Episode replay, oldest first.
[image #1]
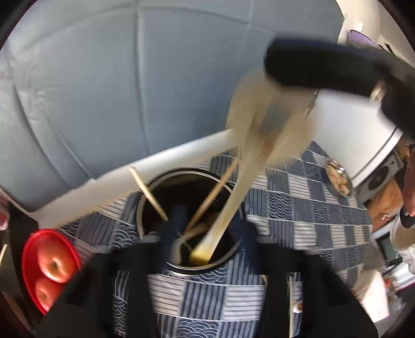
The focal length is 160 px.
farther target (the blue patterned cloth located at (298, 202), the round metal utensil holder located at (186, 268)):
the blue patterned cloth
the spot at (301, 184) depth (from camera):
0.405 metres
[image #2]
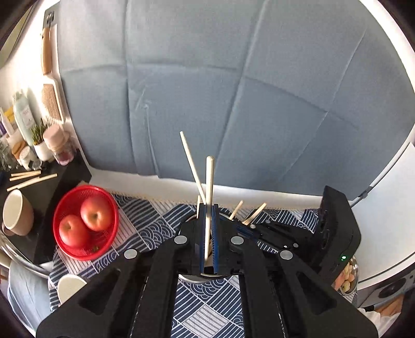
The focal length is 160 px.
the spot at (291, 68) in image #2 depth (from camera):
0.204 metres
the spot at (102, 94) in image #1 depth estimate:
0.181 metres
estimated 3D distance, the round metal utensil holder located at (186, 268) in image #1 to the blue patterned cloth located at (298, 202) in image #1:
0.362 metres
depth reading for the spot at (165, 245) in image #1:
0.074 metres
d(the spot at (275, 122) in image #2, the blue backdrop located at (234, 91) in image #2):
0.107 metres
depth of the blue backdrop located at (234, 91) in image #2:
0.246 metres
